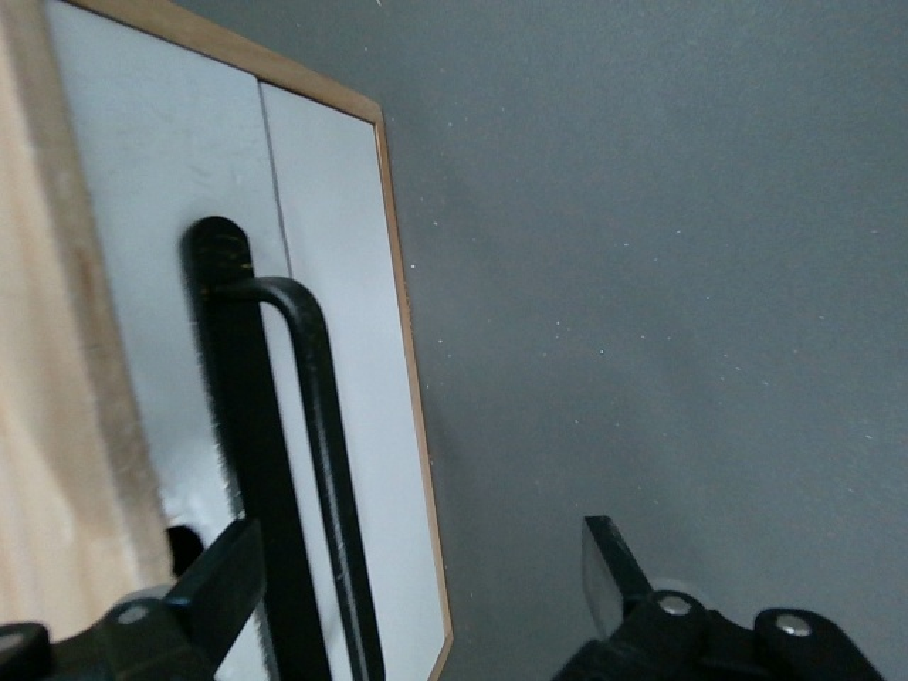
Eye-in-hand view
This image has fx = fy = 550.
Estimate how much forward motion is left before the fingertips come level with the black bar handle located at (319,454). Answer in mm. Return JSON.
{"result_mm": 17}
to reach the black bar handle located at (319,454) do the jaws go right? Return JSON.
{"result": false}
